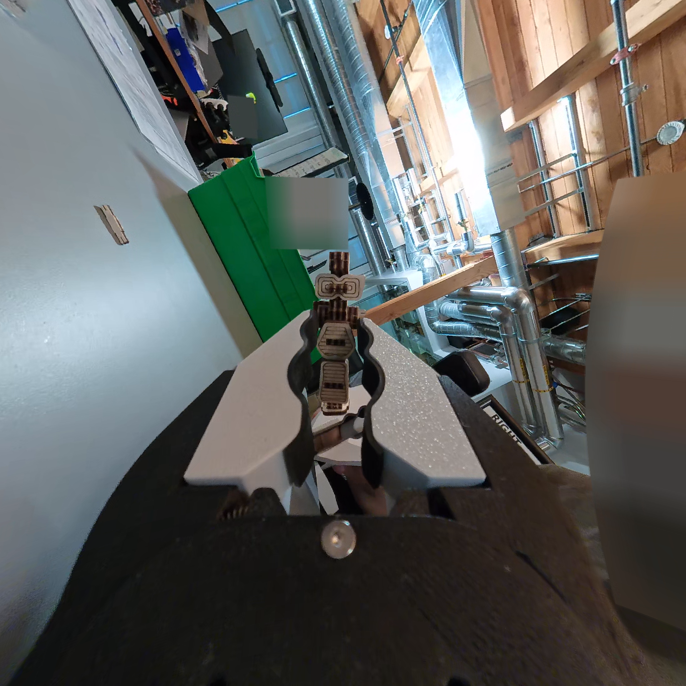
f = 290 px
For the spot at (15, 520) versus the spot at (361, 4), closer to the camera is the spot at (15, 520).
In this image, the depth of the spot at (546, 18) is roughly 226 centimeters.
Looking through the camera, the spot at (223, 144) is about 282 centimeters away.
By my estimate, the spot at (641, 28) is 155 centimeters from the camera.
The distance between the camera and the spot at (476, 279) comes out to 310 centimeters.
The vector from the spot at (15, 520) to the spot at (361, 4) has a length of 613 centimeters.
